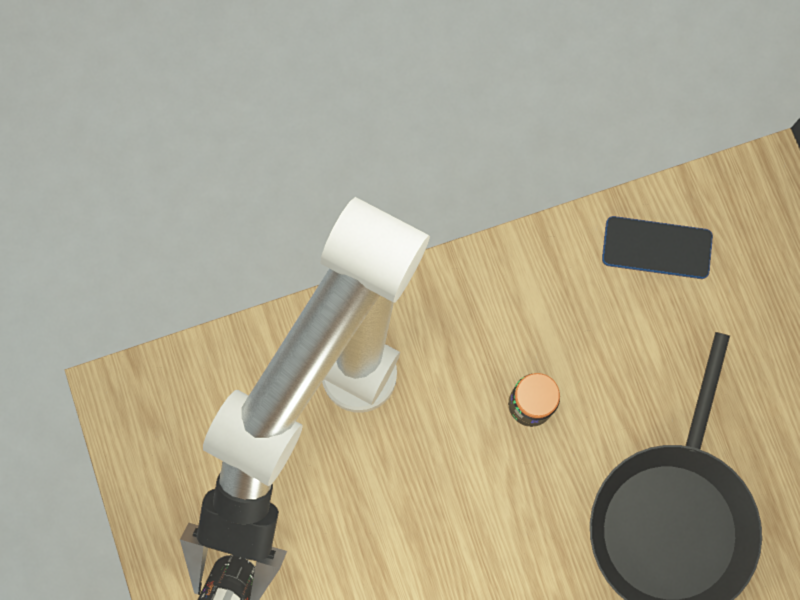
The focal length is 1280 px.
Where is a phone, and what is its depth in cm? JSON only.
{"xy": [657, 247], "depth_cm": 190.4}
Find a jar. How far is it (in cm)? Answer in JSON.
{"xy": [534, 399], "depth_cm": 176.4}
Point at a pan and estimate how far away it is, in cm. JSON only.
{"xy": [678, 516], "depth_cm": 182.2}
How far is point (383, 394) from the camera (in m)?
1.828
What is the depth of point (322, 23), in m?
2.854
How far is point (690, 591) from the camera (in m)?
1.799
